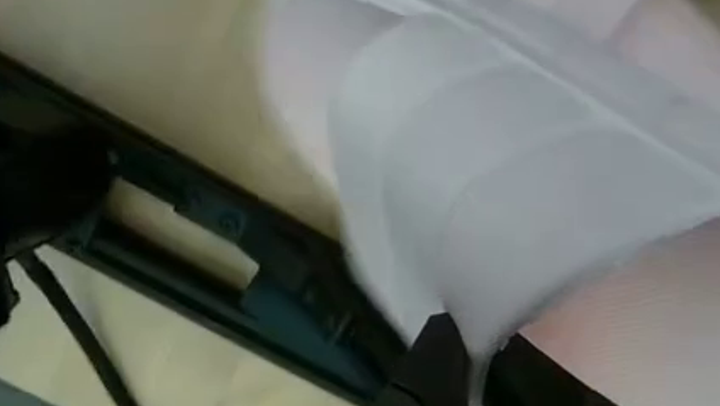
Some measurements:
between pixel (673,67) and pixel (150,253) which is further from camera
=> pixel (150,253)
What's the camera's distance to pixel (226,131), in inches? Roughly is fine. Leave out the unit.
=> 11
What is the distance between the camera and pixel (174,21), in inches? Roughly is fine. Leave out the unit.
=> 11
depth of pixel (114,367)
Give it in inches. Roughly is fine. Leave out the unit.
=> 12
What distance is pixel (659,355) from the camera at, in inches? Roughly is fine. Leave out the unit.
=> 10
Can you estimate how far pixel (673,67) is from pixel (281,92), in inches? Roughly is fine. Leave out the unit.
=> 7
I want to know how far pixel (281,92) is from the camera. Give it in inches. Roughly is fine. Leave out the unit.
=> 11
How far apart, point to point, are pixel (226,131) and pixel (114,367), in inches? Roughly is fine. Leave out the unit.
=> 6
